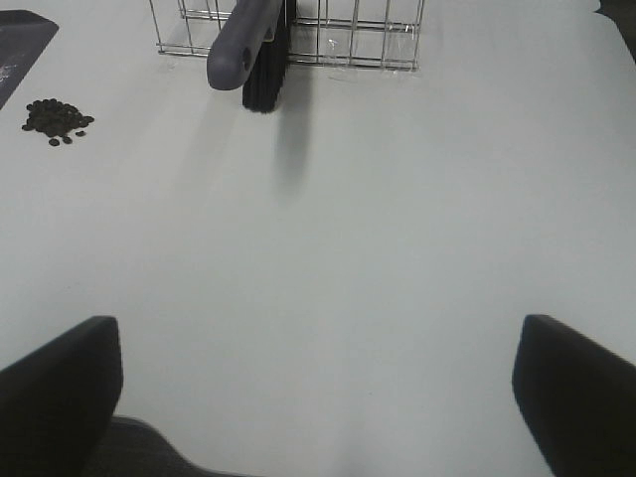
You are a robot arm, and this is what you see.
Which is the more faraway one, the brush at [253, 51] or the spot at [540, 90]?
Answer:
the spot at [540, 90]
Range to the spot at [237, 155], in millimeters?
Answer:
485 mm
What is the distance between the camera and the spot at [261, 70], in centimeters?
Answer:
50.3 cm
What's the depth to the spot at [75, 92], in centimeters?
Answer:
54.2 cm
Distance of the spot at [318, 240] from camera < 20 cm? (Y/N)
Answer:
N
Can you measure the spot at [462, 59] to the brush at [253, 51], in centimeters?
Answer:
30.6 cm
